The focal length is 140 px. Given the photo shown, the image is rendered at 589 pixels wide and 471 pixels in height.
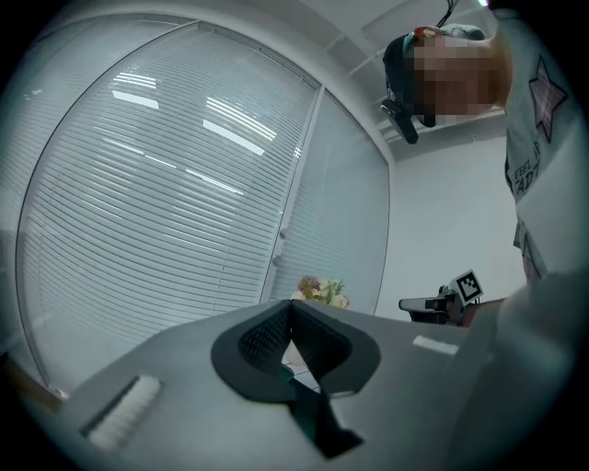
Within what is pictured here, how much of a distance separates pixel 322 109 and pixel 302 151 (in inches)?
19.54

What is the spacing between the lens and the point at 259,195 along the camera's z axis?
1.667 ft

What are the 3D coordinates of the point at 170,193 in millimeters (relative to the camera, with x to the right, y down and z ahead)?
(-377, -124, 340)

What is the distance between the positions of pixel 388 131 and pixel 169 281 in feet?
7.71

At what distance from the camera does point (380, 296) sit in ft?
3.55

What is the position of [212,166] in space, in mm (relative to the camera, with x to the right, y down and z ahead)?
(-275, -232, 410)

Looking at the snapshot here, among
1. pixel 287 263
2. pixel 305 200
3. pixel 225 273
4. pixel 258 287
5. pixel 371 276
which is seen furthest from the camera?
pixel 371 276

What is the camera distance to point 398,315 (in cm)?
97.6

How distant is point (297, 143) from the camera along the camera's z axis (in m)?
0.61

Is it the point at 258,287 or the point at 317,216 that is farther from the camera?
the point at 317,216

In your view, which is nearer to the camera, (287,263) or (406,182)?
(287,263)

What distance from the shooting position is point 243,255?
1.548ft

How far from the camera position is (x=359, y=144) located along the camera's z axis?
97.2 centimetres

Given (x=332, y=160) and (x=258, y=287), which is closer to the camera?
(x=258, y=287)

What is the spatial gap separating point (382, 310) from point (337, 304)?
1181 millimetres

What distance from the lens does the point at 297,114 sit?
622 millimetres

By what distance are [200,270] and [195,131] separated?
19.24 inches

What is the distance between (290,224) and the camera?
57.9 cm

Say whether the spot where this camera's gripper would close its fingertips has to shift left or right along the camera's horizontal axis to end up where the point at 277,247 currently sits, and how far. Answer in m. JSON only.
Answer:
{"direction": "left", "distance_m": 0.065}

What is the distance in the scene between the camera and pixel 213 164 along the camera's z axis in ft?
1.35

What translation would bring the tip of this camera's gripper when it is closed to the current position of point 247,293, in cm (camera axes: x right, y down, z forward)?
(-17.4, 16.8, 36.3)

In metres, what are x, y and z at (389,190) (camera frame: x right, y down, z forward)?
(1.036, -0.457, 1.271)

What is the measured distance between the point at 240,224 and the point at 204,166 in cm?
24.0

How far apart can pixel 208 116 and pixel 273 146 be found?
0.964 ft

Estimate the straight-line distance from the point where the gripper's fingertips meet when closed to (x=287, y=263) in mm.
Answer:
462

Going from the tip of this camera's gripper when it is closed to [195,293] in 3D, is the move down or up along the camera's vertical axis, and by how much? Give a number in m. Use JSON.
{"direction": "down", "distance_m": 0.142}

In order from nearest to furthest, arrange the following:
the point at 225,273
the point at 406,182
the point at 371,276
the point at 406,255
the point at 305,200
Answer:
the point at 225,273
the point at 305,200
the point at 371,276
the point at 406,255
the point at 406,182
